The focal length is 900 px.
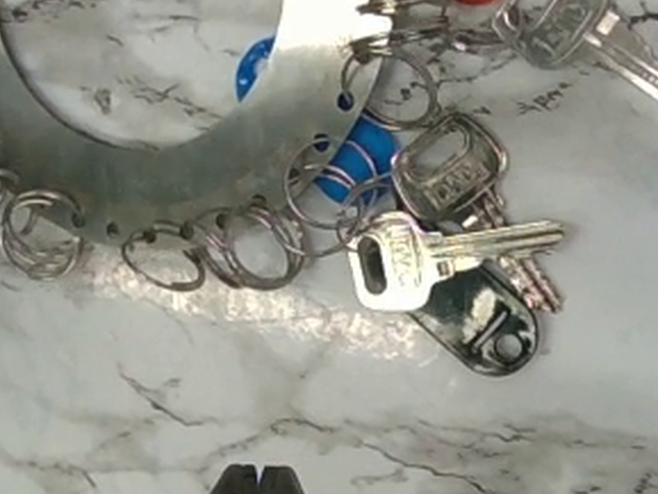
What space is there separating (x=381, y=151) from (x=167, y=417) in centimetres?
10.1

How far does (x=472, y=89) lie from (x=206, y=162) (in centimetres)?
7.1

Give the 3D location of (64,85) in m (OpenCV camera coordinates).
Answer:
(-0.072, -0.044, 0.249)

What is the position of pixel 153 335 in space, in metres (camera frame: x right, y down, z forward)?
(-0.051, 0.026, 0.255)

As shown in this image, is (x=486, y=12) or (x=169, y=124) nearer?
(x=486, y=12)

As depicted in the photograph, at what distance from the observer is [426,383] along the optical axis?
9.13 inches

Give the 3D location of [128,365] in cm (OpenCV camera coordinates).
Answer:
(-5.9, 3.5, 26.0)

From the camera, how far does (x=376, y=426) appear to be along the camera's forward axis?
239 millimetres

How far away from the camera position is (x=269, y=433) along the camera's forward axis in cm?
25.0

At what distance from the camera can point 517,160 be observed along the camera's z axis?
215 mm

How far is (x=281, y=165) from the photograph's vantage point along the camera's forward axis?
23.3 centimetres

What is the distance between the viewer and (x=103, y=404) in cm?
26.5

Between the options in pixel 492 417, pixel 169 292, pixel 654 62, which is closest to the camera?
pixel 654 62

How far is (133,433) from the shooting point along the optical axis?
26.4 cm

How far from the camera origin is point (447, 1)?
21.3 cm

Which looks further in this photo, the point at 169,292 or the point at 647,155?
the point at 169,292

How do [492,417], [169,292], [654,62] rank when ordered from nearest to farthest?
[654,62], [492,417], [169,292]

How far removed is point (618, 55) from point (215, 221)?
107 millimetres

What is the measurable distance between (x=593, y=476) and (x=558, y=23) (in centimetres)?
10.9

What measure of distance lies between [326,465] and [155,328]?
0.205ft

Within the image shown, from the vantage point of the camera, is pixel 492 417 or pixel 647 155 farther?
pixel 492 417

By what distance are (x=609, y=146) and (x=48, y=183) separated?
0.150 meters

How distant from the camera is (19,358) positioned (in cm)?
27.2
